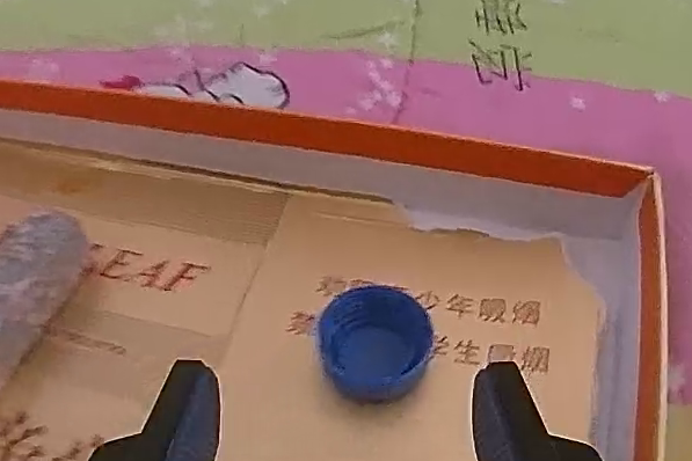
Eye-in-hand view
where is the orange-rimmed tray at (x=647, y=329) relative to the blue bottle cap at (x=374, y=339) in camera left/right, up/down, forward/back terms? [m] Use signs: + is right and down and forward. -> (0.069, -0.005, -0.022)
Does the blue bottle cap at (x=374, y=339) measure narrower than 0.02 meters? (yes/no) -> no
